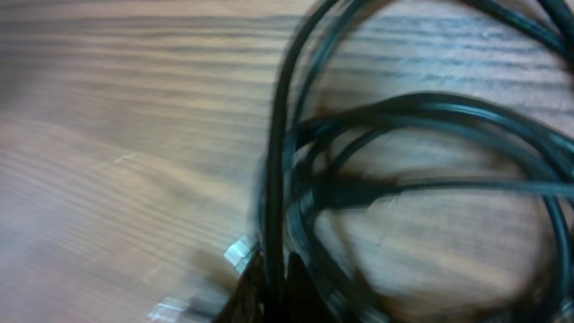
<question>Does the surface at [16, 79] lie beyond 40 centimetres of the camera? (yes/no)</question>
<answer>No</answer>
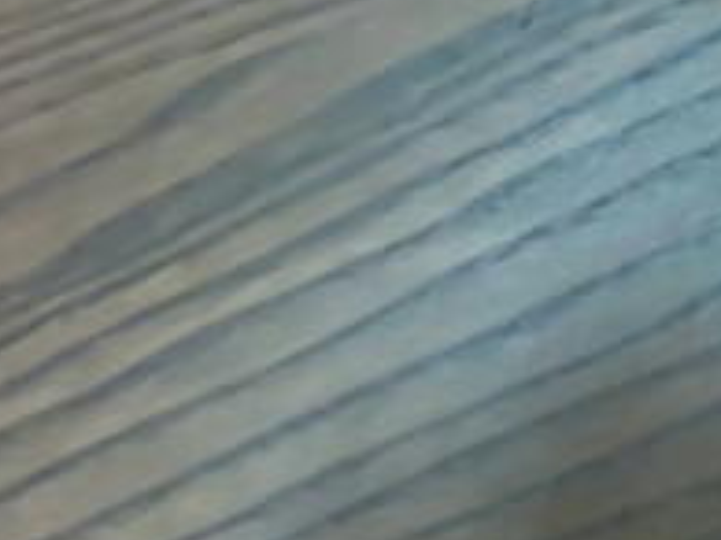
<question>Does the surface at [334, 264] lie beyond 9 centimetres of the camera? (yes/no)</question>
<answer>Yes</answer>
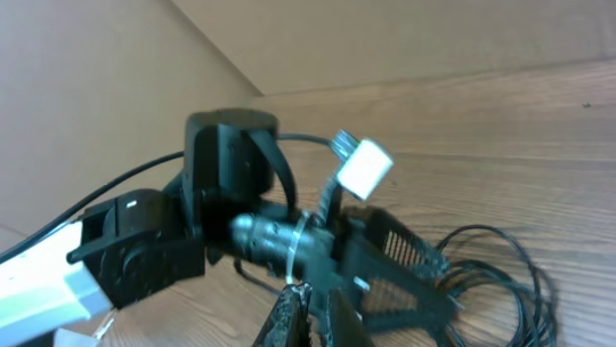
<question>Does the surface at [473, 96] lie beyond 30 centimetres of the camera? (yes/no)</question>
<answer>Yes</answer>
